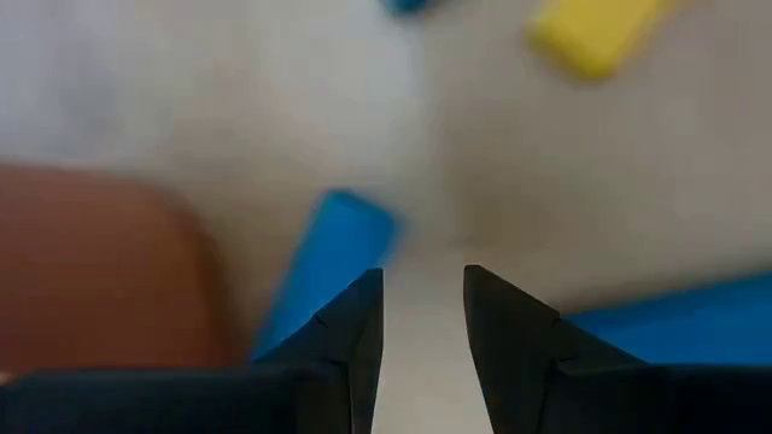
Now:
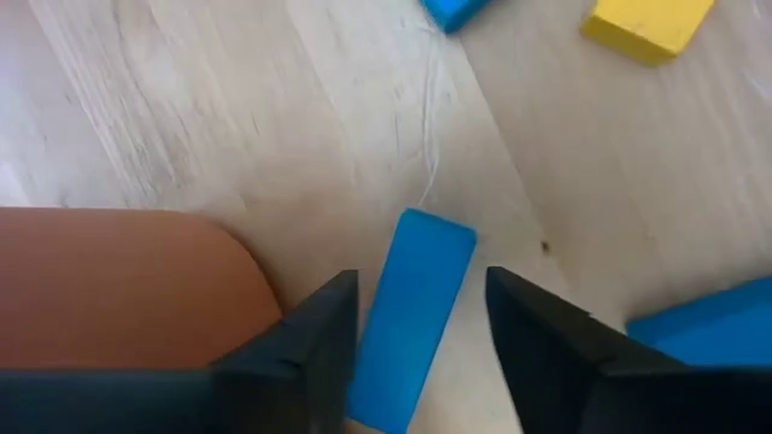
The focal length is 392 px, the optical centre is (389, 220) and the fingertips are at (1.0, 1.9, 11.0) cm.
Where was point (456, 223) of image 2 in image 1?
[382, 210]
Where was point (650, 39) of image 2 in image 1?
[587, 48]
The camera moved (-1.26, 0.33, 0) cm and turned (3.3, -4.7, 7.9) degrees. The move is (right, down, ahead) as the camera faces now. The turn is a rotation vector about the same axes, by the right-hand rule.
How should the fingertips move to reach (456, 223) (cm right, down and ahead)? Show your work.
In image 1: (382, 210)
Lens distortion: small
With the camera's turn undone = (382, 210) rotated by (-3.3, 4.7, -7.9) degrees = (414, 231)
Shift in x = 414 − 456 = -42 px
Pixels from centre = 414 − 389 = 25 px
Depth = (focal length × move right − pixels from centre × move ahead) / shift = (392 × (-1.26) − 25 × 0) / (-42) = (-493.92 − 0) / (-42) = -493.92 / (-42) = 11.8 cm
Right of the camera = (x − centre x) × depth / focal length = (456 − 389) × 11.8 / 392 = 2.0 cm
Down from the camera = (y − centre y) × depth / focal length = (223 − 220) × 11.8 / 392 = 0.1 cm
From the fingertips = (right, down, depth) − fingertips = (2.0, 0.1, 11.8) − (1.0, 1.9, 11.0) = (1.0, -1.8, 0.8) cm
Is that point where the fingertips would close? maybe
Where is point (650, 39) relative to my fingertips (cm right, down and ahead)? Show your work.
In image 1: (587, 48)
Lens distortion: small
With the camera's turn undone = (587, 48) rotated by (-3.3, 4.7, -7.9) degrees = (598, 40)
Shift in x = 598 − 650 = -52 px
Pixels from centre = 598 − 389 = 209 px
Depth = (focal length × move right − pixels from centre × move ahead) / shift = (392 × (-1.26) − 209 × 0) / (-52) = (-493.92 − 0) / (-52) = -493.92 / (-52) = 9.5 cm
Right of the camera = (x − centre x) × depth / focal length = (650 − 389) × 9.5 / 392 = 6.3 cm
Down from the camera = (y − centre y) × depth / focal length = (39 − 220) × 9.5 / 392 = -4.4 cm
From the fingertips = (right, down, depth) − fingertips = (6.3, -4.4, 9.5) − (1.0, 1.9, 11.0) = (5.3, -6.3, -1.5) cm
Is that point where the fingertips would close? no
